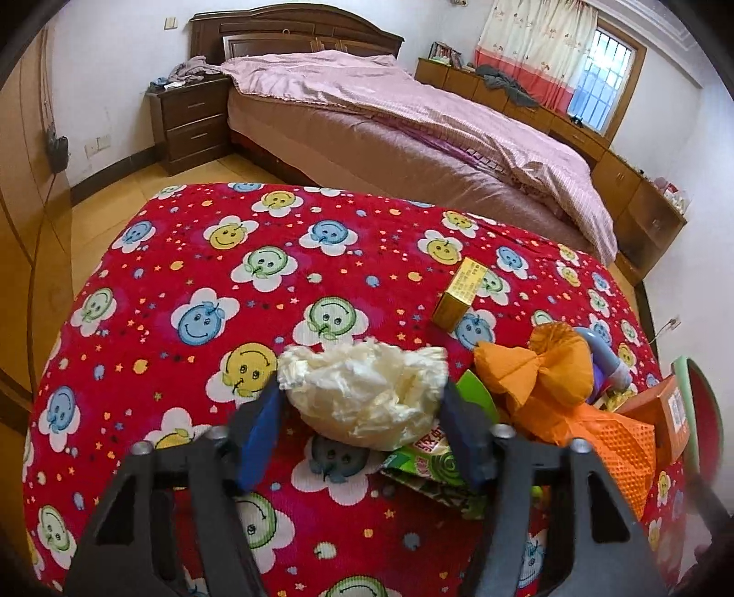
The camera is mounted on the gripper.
1. Range to the green wrapper at <436, 464>? Round it.
11cm.
2. Which one is closer up, the pink cover at <413, 110> or pixel <423, 74>?
The pink cover at <413, 110>.
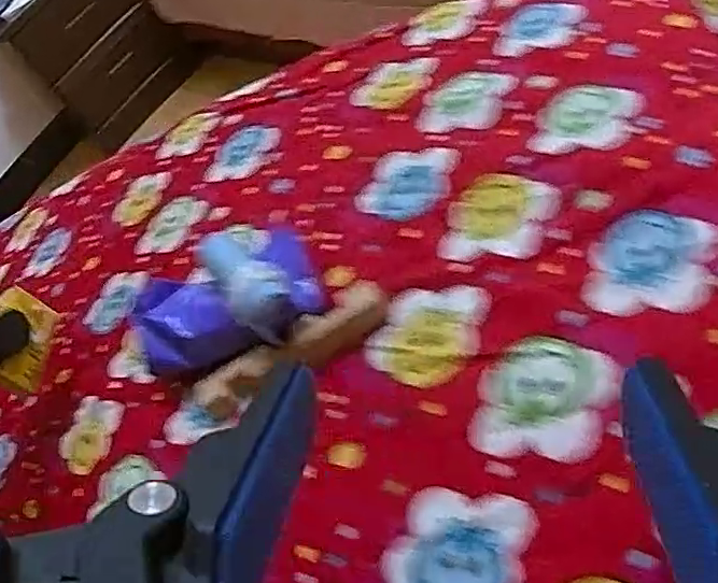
3. Range to pixel <460, 325>? Round it.
21cm.
4. Which one is closer up, pixel <630, 524> or pixel <70, 378>?
Pixel <630, 524>.
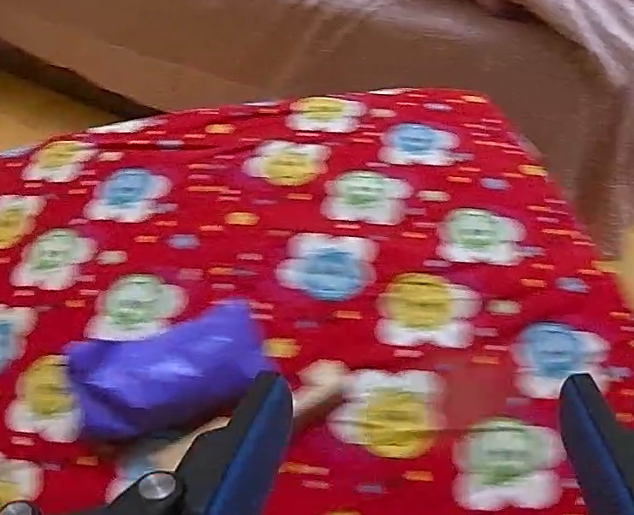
5. Range to the crumpled purple wrapper at <164, 378>? Round it.
18cm.
6. Which one is closer up, pixel <610, 244> or the red flower-print blanket at <352, 227>?
The red flower-print blanket at <352, 227>.
